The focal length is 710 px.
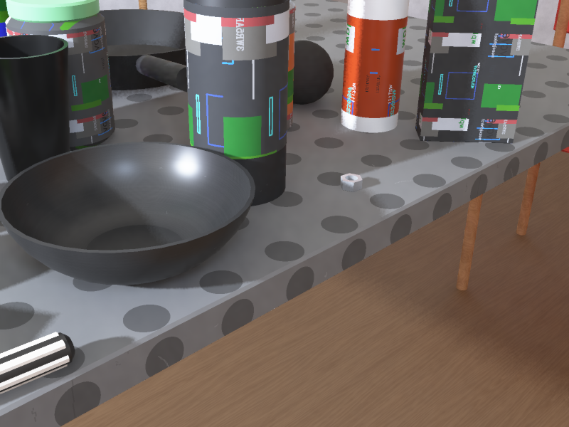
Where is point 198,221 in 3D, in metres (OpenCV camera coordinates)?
(-0.061, 0.006, 0.504)

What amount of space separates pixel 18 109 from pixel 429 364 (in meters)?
1.208

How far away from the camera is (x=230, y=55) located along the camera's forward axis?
490mm

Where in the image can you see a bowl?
(127, 210)

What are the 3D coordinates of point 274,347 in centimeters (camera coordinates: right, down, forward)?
(-2.2, 30.0, 158.6)

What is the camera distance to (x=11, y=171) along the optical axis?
0.566 m

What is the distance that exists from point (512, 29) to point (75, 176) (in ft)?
1.288

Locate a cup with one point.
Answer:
[33, 100]

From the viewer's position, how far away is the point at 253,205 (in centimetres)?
54.7

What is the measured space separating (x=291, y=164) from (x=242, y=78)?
137mm

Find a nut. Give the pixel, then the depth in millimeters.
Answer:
(351,182), 569 millimeters

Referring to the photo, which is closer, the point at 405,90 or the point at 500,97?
the point at 500,97

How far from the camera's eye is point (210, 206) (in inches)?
19.93

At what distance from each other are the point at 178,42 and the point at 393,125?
0.375m

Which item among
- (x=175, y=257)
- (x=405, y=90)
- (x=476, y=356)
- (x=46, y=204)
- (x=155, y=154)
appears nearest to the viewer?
(x=175, y=257)

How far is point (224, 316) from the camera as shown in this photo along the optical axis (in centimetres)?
44.1

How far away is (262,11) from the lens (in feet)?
1.579

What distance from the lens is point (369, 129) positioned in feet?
2.263

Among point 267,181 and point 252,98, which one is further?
point 267,181

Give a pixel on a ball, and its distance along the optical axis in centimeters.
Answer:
(311, 72), 72.0 centimeters

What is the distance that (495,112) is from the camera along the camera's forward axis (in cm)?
65.8
